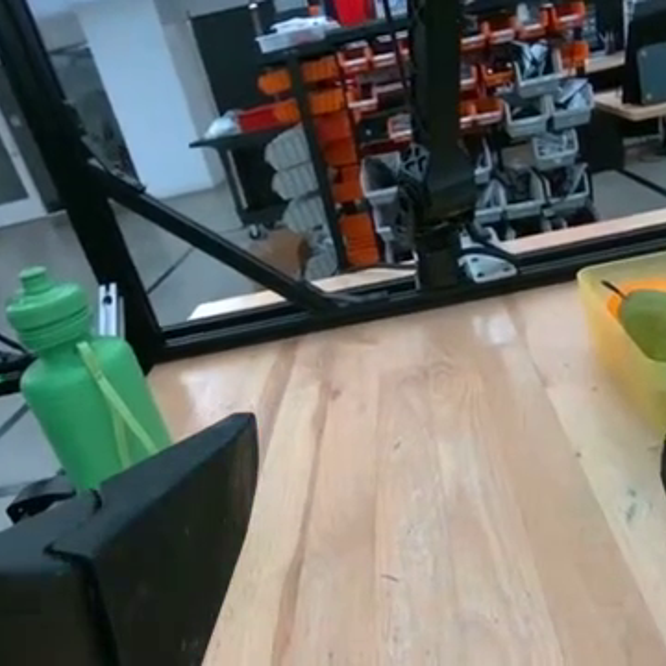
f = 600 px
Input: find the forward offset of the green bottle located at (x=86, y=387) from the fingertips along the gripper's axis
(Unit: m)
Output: 0.254 m
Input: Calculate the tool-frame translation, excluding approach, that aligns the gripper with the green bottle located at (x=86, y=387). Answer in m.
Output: left by 0.214 m, down by 0.112 m
